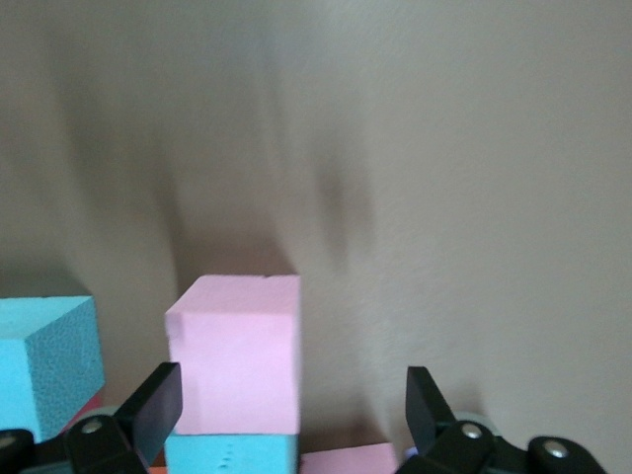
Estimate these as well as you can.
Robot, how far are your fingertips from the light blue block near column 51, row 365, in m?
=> around 0.128 meters
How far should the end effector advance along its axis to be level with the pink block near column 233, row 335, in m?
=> around 0.011 meters
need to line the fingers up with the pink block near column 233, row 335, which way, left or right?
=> left
